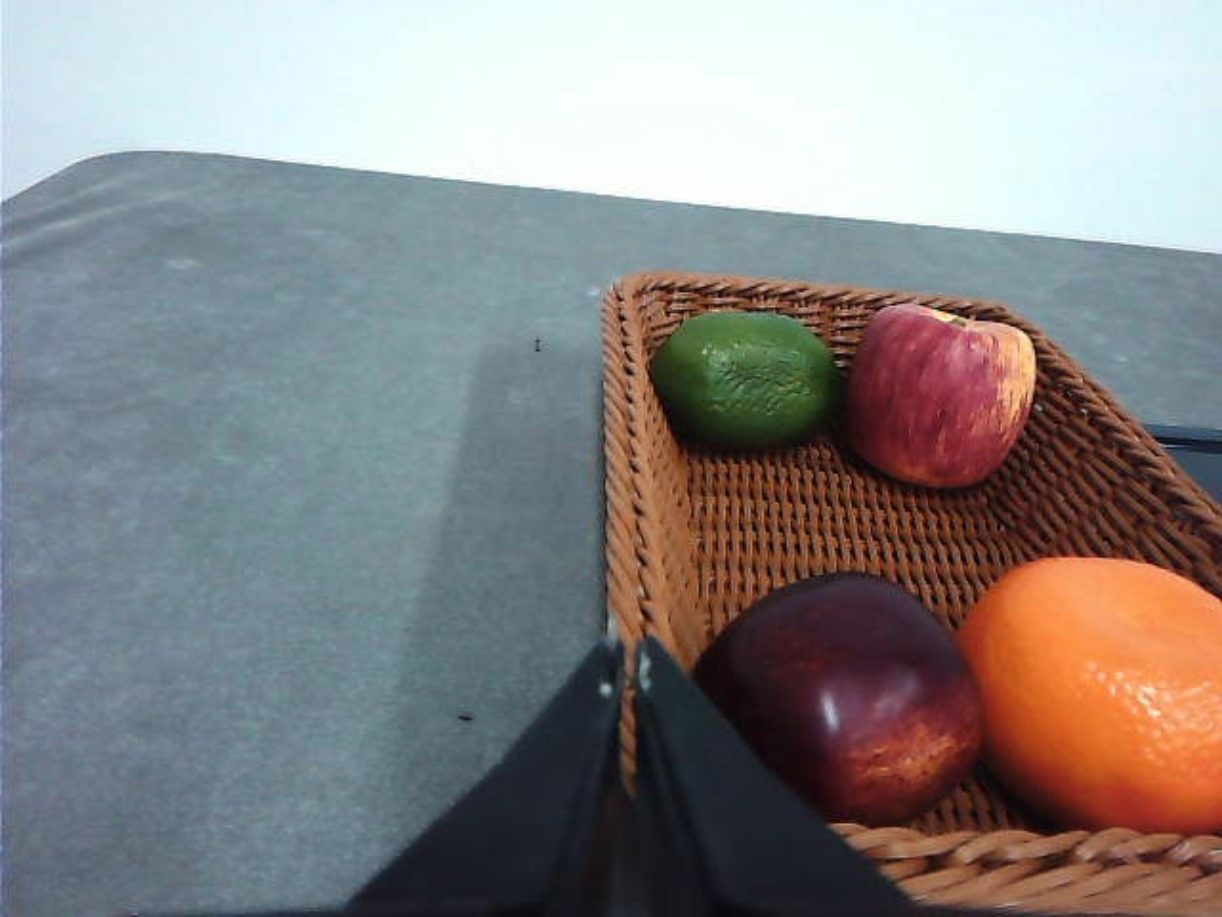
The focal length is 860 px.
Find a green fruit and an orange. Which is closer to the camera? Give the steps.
Green fruit: at (745, 381), depth ≈ 34.3 cm
Orange: at (1093, 654), depth ≈ 21.0 cm
Compare the depths: 21.0 < 34.3
Closer to the camera: orange
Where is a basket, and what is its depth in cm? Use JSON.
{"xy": [711, 530], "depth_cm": 32.6}
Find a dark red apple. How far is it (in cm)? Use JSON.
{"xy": [850, 692], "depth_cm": 19.1}
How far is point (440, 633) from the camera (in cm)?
28.4
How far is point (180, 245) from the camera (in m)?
0.528
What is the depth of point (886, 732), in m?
0.189
